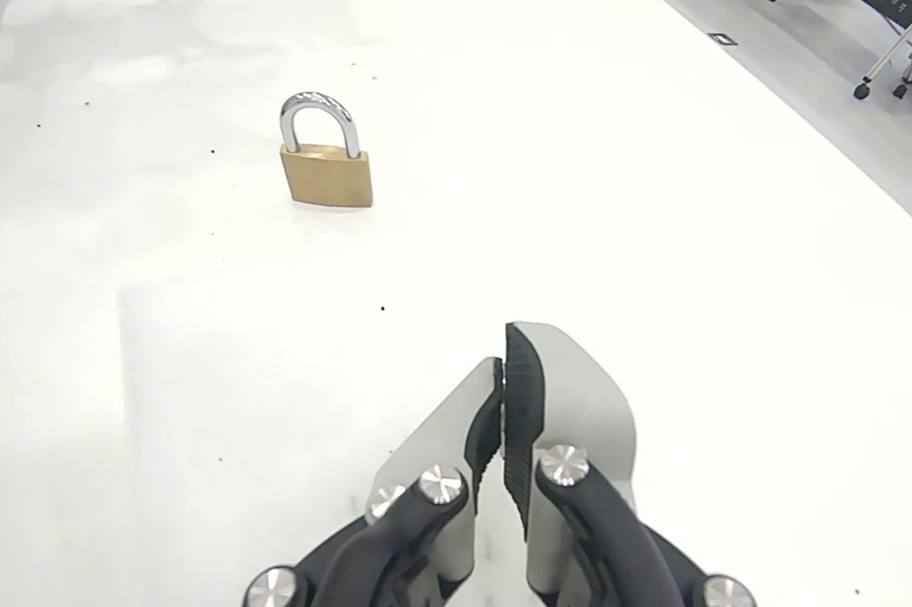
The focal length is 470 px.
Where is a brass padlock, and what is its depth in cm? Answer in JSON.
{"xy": [321, 174], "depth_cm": 25.4}
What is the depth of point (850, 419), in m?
0.23
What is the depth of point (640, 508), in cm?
19.7
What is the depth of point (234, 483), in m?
0.18
